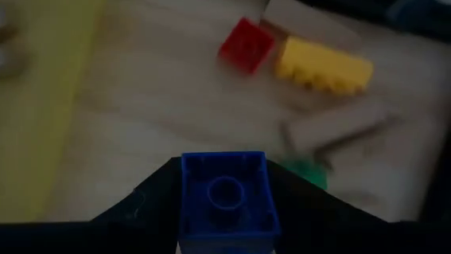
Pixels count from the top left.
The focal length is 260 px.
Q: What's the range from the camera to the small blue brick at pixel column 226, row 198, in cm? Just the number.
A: 9.1
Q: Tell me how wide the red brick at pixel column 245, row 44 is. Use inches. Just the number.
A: 1.3
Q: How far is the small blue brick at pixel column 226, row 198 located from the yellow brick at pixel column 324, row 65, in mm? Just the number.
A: 140
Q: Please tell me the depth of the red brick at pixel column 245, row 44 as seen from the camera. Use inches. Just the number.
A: 7.7
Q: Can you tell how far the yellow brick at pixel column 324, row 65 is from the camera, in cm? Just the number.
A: 18.4
